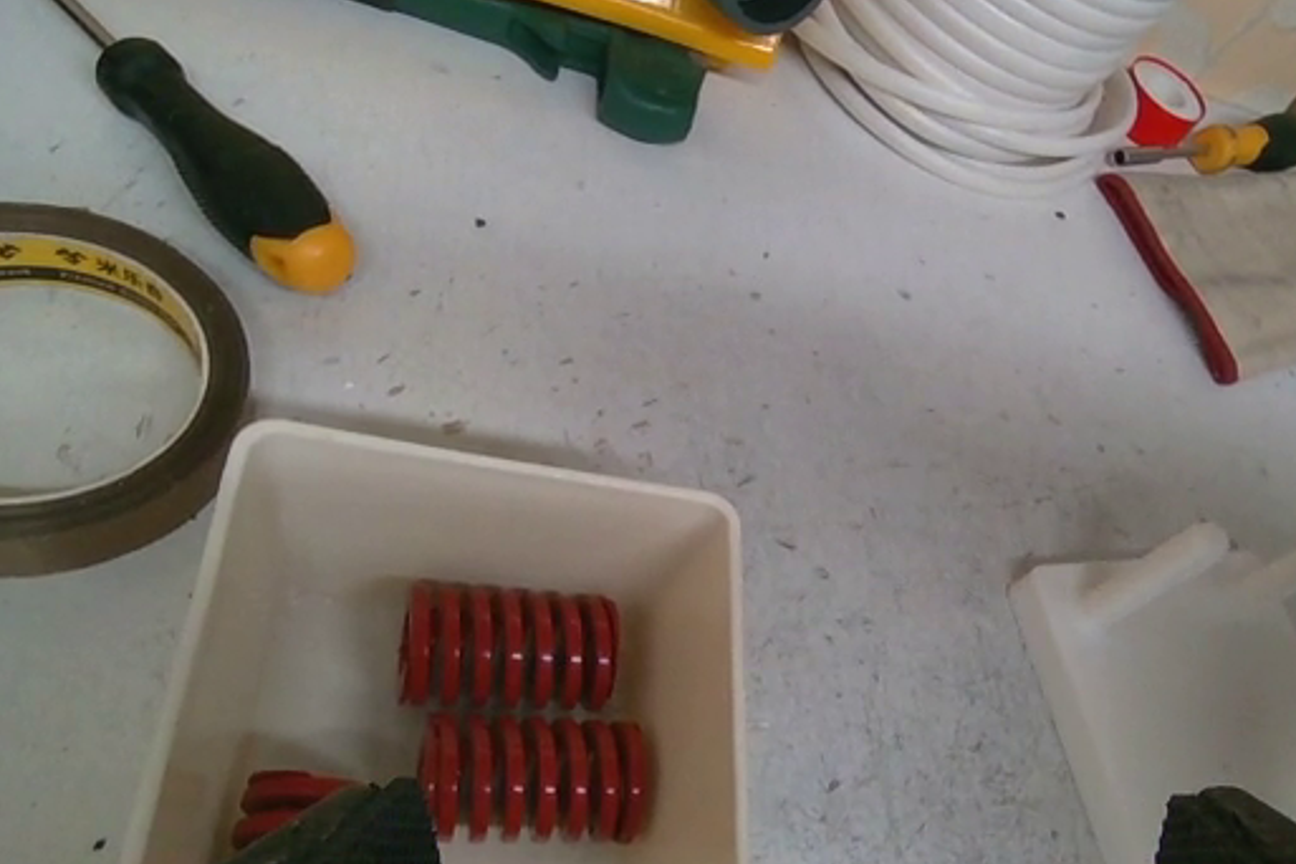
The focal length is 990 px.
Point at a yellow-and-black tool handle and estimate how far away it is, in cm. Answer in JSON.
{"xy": [253, 190], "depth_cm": 27.9}
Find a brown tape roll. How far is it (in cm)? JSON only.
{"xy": [51, 531], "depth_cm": 22.1}
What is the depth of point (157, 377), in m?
0.267
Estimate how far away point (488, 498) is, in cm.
22.5
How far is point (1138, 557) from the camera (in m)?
0.388
